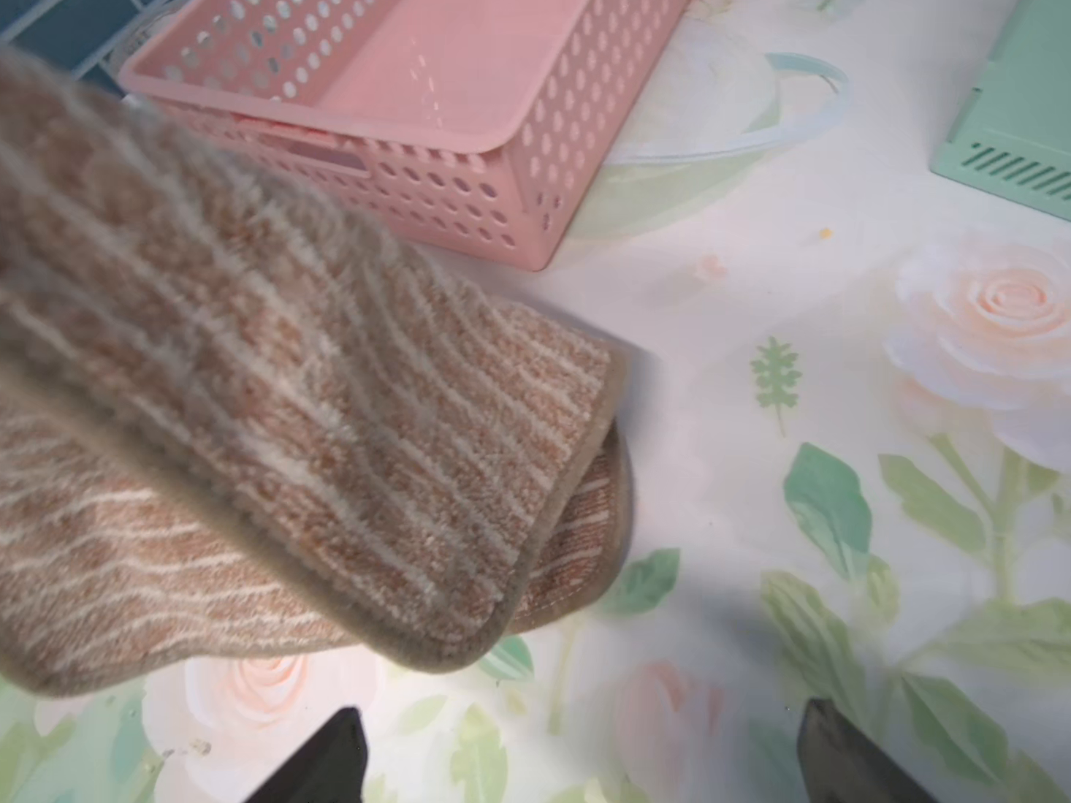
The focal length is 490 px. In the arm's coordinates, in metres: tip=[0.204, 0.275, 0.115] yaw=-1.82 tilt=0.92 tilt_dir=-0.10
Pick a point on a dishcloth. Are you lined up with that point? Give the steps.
Dishcloth: pixel (213, 433)
Going straight down, the gripper lands at: (618, 703)
Gap right in the image ~ -0.076 m
Gap up in the image ~ 0.051 m
Image right, in the arm's axes = (cos(yaw), sin(yaw)) = (cos(-1.82), sin(-1.82)) = (-0.247, -0.969)
Image up, in the arm's axes = (-sin(yaw), cos(yaw)) = (0.969, -0.247)
Move = gap right * image right + gap up * image up = -0.076 * (-0.247, -0.969) + 0.051 * (0.969, -0.247) = (0.068, 0.061) m
Target = tip + move = (0.204, 0.275) + (0.068, 0.061) = (0.272, 0.336) m
Distance to move = sqrt(0.068**2 + 0.061**2) = 0.091 m
Lined up (within 0.02 m)? 0.091 >= 0.02, so no
